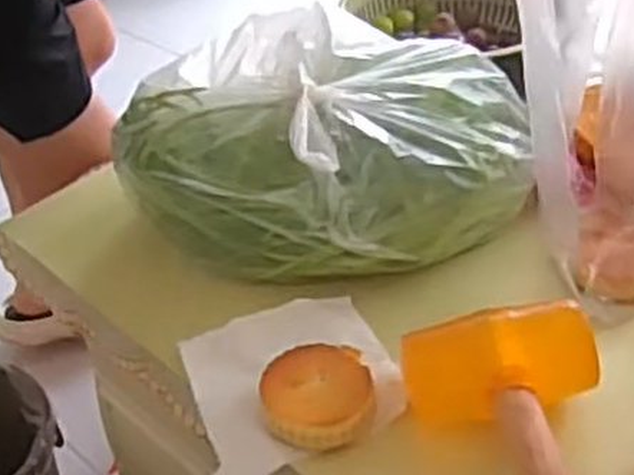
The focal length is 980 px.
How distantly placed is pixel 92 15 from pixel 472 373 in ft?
2.25

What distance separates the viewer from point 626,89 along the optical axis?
0.65 m

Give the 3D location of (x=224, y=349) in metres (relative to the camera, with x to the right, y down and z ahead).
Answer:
(-0.064, 0.077, 0.679)

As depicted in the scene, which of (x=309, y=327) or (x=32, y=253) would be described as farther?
(x=32, y=253)

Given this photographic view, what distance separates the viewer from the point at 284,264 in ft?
2.38

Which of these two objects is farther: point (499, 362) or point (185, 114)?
point (185, 114)

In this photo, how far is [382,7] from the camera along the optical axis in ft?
3.32

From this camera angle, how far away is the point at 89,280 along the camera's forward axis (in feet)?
2.55

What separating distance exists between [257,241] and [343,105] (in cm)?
11.9

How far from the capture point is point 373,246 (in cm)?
70.1

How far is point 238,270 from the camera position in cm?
75.1

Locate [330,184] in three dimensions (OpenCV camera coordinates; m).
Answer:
(0.010, -0.038, 0.697)

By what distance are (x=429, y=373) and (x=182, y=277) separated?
23.8 centimetres

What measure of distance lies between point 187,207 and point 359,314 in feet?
0.49

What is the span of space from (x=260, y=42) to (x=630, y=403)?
1.287 ft

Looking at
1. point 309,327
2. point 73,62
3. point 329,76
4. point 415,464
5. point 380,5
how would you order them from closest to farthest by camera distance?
point 415,464
point 309,327
point 329,76
point 73,62
point 380,5

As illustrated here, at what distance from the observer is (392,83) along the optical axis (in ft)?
2.46

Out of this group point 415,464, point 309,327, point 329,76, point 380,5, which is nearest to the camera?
point 415,464

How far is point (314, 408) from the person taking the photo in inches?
24.57

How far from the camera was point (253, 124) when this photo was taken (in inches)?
29.43

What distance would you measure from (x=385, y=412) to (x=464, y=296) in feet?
0.44

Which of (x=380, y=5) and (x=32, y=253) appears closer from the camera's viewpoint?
(x=32, y=253)

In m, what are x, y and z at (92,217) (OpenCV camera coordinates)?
(-0.198, -0.018, 0.859)
